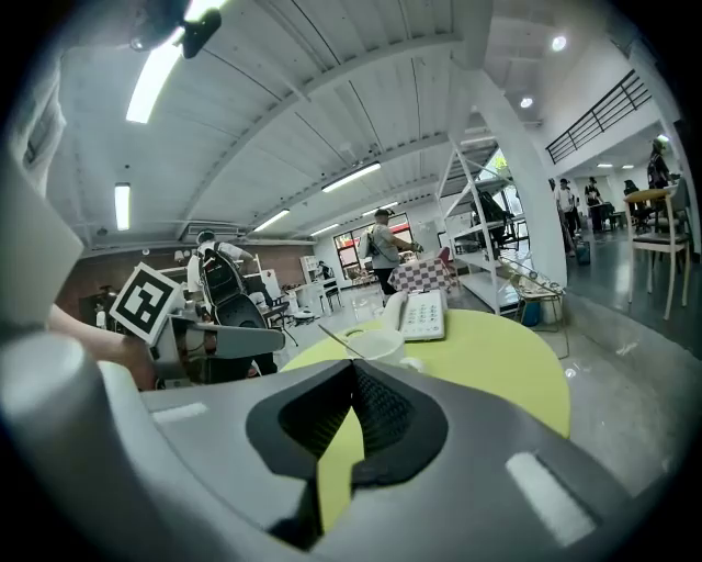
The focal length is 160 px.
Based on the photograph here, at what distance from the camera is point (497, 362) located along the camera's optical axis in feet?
0.68

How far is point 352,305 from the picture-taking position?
12.039 feet

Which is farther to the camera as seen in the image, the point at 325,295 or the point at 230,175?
the point at 325,295

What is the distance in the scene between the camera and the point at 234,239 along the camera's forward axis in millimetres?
3755

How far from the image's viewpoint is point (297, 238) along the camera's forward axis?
4420mm

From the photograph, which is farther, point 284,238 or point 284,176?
point 284,238

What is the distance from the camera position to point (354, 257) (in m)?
4.24

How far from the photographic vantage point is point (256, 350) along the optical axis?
149 millimetres

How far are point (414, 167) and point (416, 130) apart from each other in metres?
1.19

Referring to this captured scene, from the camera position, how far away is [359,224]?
4.18m

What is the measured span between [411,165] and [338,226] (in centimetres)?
230.8

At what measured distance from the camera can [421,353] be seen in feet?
1.02

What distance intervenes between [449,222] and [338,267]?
11.454 ft

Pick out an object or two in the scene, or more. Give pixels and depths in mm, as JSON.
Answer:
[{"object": "cup", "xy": [374, 347], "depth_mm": 287}]

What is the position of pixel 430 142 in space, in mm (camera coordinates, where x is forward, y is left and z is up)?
(2132, -1291, 2266)

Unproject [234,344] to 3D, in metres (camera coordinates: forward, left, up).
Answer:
(0.132, 0.113, -0.062)

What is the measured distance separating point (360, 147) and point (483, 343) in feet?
9.83
